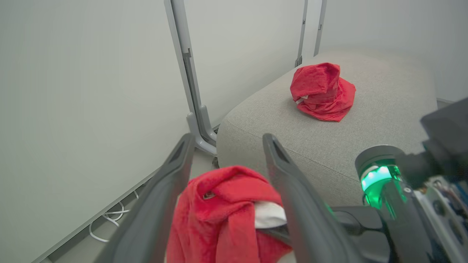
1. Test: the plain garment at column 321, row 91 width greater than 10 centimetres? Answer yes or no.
yes
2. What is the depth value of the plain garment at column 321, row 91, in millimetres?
It's 423 millimetres away.
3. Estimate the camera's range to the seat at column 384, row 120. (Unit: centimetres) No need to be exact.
44 centimetres from the camera.
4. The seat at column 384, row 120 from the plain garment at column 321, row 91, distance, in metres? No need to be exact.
approx 0.19 metres
